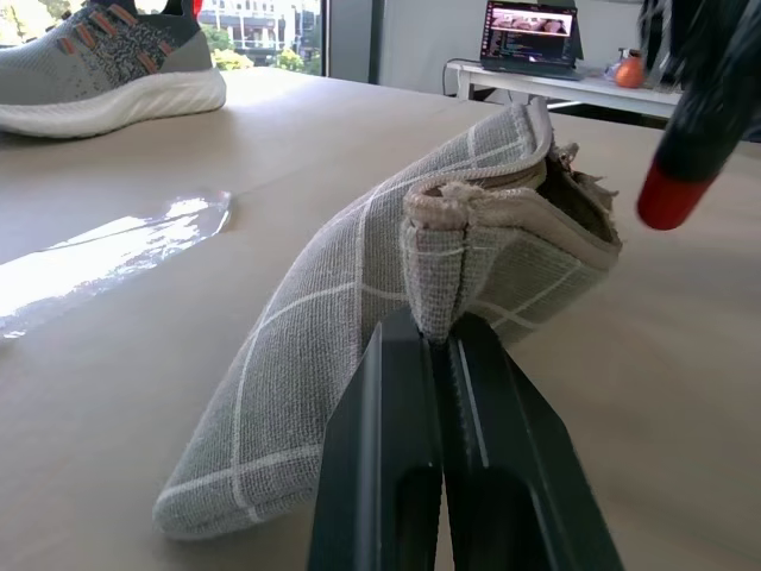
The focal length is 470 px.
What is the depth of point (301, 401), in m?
0.102
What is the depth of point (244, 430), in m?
0.104
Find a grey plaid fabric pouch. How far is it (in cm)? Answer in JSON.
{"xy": [488, 228], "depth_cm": 7.5}
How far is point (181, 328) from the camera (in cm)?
16.9
